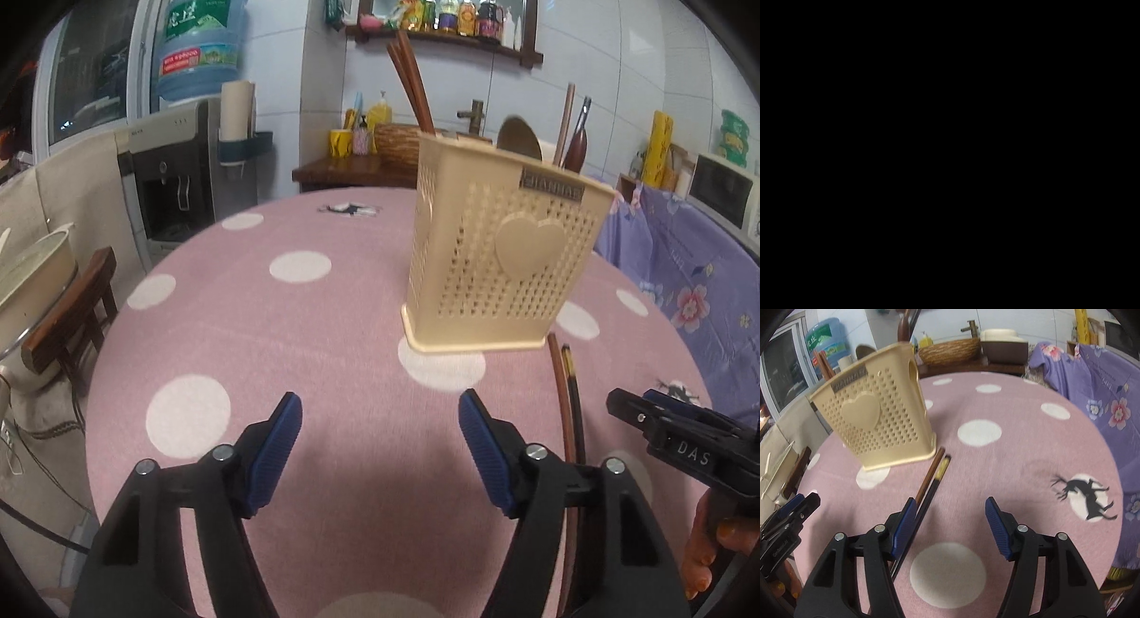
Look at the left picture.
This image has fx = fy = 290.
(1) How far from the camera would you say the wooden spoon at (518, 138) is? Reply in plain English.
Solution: The depth is 16.9 cm.
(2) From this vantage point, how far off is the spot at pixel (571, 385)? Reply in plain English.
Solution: Around 20.2 cm.
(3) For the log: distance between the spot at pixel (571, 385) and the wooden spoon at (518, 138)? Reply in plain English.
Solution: ~20.1 cm
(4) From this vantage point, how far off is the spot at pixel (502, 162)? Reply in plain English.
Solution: Its depth is about 13.1 cm.
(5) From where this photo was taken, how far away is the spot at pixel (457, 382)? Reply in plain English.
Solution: The spot at pixel (457, 382) sits about 20.6 cm away.
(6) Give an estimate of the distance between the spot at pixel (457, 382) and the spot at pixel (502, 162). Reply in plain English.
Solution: Somewhere around 15.1 cm.
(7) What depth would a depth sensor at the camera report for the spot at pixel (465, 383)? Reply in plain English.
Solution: Roughly 20.6 cm from the viewpoint.
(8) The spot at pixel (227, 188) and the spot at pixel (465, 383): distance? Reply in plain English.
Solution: Just about 82.7 cm.
